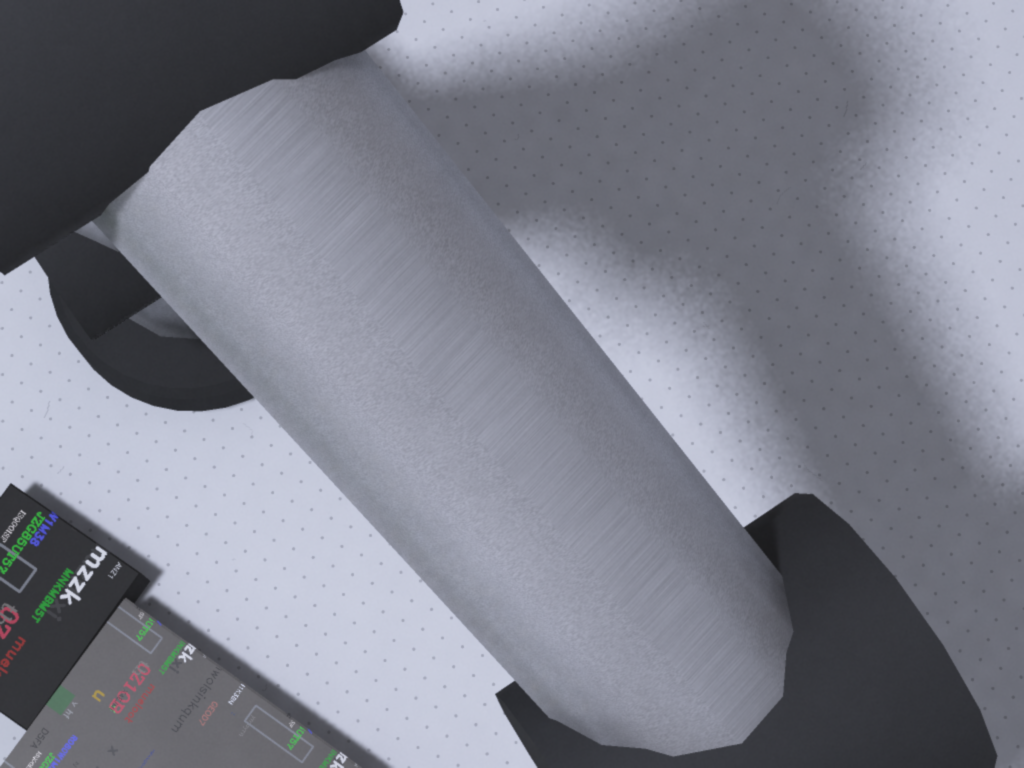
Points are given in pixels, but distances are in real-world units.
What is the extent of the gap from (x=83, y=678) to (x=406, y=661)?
13.9cm

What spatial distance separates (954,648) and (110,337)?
1.291 ft

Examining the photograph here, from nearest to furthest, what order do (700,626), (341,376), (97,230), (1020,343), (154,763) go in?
(341,376), (700,626), (97,230), (154,763), (1020,343)

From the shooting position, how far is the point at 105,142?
0.482 meters

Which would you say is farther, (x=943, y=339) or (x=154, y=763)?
(x=943, y=339)

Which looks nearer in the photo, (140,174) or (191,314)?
(140,174)

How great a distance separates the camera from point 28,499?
3.335 feet

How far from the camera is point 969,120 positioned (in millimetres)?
1082

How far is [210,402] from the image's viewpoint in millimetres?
1034

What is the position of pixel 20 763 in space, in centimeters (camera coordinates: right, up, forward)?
(-20.7, -16.0, 99.0)

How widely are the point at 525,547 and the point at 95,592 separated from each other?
0.482m

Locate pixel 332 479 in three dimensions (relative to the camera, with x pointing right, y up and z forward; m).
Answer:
(-0.043, -0.023, 0.570)

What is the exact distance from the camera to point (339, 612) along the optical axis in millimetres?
1035

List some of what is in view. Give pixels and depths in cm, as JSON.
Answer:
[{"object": "box", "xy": [50, 601], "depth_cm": 100.7}]

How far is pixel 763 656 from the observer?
60.6 centimetres

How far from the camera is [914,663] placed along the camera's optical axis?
2.010ft

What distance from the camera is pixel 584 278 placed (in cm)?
106.6

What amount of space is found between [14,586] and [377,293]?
0.530 m
